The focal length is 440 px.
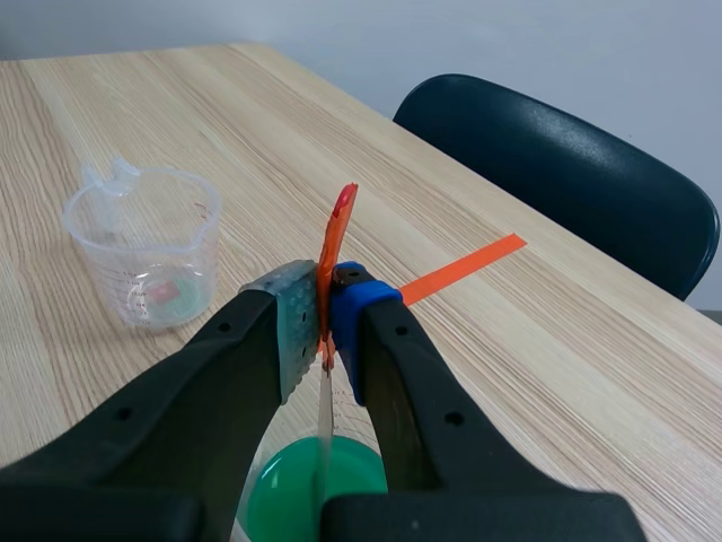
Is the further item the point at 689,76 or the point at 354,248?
the point at 689,76

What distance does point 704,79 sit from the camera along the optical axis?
0.876m

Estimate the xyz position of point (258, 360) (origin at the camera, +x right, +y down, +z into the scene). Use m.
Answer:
(-0.023, 0.020, 0.094)

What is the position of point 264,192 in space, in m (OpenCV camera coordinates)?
(-0.109, -0.080, 0.464)

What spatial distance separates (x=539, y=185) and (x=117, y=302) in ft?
1.531

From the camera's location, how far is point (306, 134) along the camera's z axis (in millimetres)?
570

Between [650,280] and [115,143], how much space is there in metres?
0.600

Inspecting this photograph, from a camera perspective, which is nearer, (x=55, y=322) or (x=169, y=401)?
(x=169, y=401)

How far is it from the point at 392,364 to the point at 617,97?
103.2cm

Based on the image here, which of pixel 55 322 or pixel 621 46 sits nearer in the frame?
pixel 55 322

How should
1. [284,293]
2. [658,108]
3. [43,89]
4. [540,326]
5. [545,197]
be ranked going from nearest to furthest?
[284,293]
[540,326]
[545,197]
[43,89]
[658,108]

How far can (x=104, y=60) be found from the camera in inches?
26.58

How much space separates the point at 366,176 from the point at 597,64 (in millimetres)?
640

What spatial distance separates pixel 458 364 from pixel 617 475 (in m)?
0.121

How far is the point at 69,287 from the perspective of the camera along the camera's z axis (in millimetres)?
338

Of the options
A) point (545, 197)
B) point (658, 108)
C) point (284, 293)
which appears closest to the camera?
point (284, 293)

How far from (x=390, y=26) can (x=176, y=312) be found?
707 millimetres

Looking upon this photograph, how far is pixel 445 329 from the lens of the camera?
13.83 inches

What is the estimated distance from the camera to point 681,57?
84.6cm

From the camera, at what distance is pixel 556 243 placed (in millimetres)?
458

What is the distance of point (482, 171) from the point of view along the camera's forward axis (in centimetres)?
58.4

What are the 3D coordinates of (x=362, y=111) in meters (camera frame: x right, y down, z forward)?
(-0.008, -0.231, 0.647)

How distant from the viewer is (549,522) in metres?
0.043
